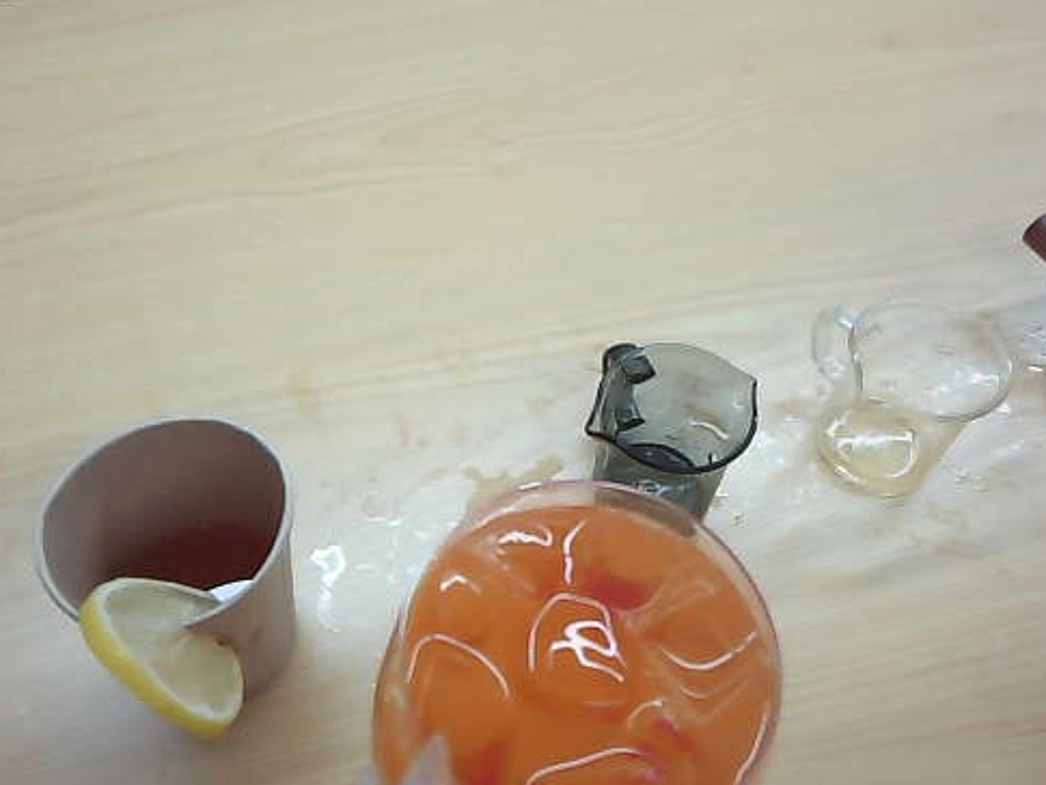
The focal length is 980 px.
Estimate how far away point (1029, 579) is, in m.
0.390
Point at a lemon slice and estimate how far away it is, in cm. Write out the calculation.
Pixel: (184, 673)
Opposite edges: (104, 582), (241, 708)
Size in pixels = sqrt((241 - 104)**2 + (708 - 582)**2) = 186 px
Real size ~ 5.3 cm
Distance = focal length * real size / size in pixels = 980 * 5.3 / 186 = 27.9 cm
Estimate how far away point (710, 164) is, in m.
0.520
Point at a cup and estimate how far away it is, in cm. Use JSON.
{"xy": [180, 501], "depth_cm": 34.3}
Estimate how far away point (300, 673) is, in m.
0.365
